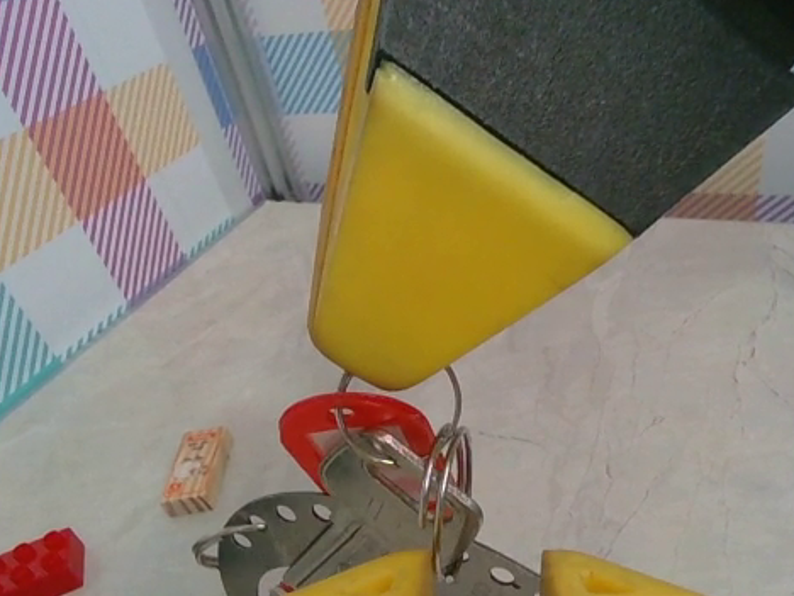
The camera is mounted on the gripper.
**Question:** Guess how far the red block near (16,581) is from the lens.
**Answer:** 361 mm.

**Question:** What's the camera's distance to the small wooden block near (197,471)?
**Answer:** 416 mm.

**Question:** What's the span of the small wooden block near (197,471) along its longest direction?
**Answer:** 60 mm.

